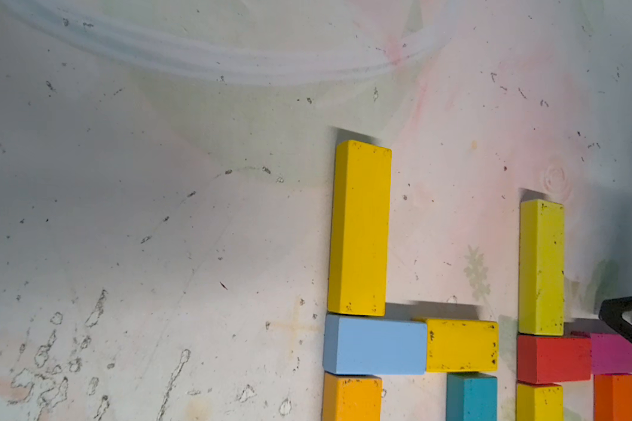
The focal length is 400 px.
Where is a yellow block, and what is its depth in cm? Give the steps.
Position in the image: (359, 252)
Endpoints: (355, 314), (364, 142)
Apparent size = √((364 − 355)² + (314 − 142)²) = 172 px
Physical size ≈ 8.9 cm
Depth = focal length × physical size ÷ apparent size = 400 × 8.9 ÷ 172 = 20.7 cm
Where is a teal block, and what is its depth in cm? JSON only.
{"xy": [470, 408], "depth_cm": 24.7}
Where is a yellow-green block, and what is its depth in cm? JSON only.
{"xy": [538, 398], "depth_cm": 27.1}
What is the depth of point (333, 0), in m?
0.238
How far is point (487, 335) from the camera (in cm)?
25.4
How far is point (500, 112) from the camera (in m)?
0.289
